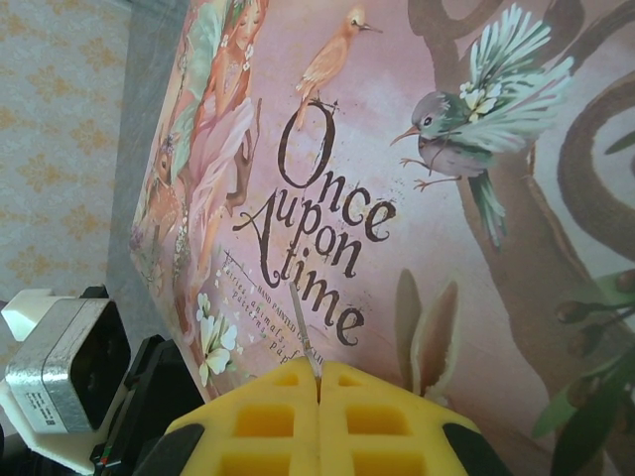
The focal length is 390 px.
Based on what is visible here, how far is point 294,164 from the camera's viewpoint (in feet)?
0.41

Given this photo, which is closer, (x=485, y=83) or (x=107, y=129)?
(x=485, y=83)

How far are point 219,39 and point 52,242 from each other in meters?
0.59

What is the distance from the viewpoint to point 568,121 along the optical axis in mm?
66

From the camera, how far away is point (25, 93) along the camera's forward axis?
0.59 meters

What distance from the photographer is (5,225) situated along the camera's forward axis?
57.2cm

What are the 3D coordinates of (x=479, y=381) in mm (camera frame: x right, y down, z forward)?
(30, 28, 74)

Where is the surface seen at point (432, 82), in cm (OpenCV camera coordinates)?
(2.5, -3.4, 8.7)

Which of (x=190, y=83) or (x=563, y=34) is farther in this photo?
(x=190, y=83)

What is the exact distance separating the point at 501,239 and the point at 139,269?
8.23 inches

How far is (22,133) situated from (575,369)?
0.74 meters

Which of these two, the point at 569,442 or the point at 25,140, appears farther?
the point at 25,140

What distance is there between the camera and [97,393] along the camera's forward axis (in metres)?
0.16

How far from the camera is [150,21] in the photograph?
0.55m

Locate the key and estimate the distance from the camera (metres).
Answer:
[302, 323], 0.115 metres

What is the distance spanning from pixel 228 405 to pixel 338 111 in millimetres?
80

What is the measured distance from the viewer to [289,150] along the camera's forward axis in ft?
0.41

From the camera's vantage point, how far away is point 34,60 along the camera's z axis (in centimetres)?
59.3
